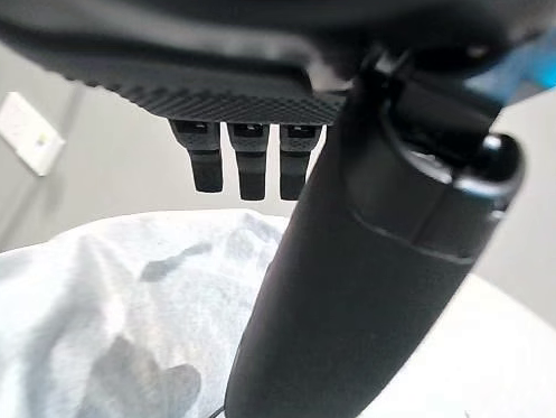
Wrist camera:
[request] Say the depth of point (344, 158). Reply in plain English.
[reply] About 0.058 meters.
[request] What's the depth of point (238, 371) in this frame? Reply in plain English.
[reply] It's 0.093 meters away.
[request] Length of the straight line joining point (383, 235) and point (310, 249)? Reply in plain English.
[reply] Just about 0.014 meters.
[request] How far would I have to move to get from point (312, 201) to point (238, 371) in a straight line? Reply in plain English.
[reply] It's about 0.058 meters.
[request] So how far away from us is point (225, 48) in this picture? Reply in plain English.
[reply] That's 0.052 meters.
[request] How much is the distance from point (344, 158) to point (321, 346)? Reply in plain English.
[reply] It's about 0.042 meters.
